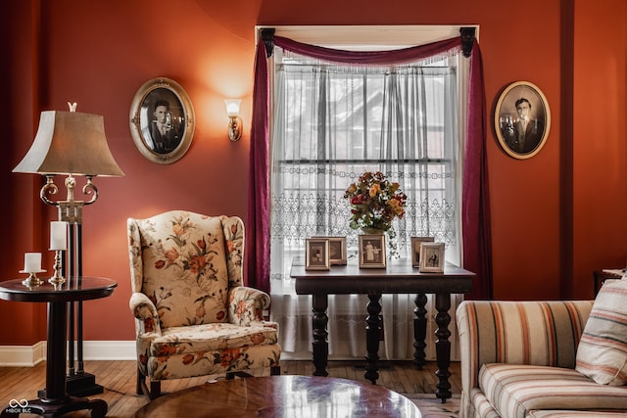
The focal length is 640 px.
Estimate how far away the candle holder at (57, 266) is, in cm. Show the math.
Endpoints: (63, 250), (55, 287)
True size ≈ 20.6 cm
Apparent size = √((63 − 55)² + (287 − 250)²) = 38 px
Distance = focal length × true size ÷ apparent size = 640 × 20.6 ÷ 38 = 346.9 cm
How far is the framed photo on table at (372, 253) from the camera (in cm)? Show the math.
Endpoints: (372, 234), (372, 269)
True size ≈ 21.7 cm
Apparent size = 269 − 234 = 35 px
Distance = focal length × true size ÷ apparent size = 640 × 21.7 ÷ 35 = 396.8 cm
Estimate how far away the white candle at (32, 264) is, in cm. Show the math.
Endpoints: (32, 252), (32, 273)
True size ≈ 11.5 cm
Apparent size = 273 − 252 = 21 px
Distance = focal length × true size ÷ apparent size = 640 × 11.5 ÷ 21 = 350.5 cm
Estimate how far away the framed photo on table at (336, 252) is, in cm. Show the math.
Endpoints: (337, 236), (338, 265)
True size ≈ 18.9 cm
Apparent size = √((338 − 337)² + (265 − 236)²) = 29 px
Distance = focal length × true size ÷ apparent size = 640 × 18.9 ÷ 29 = 417.1 cm
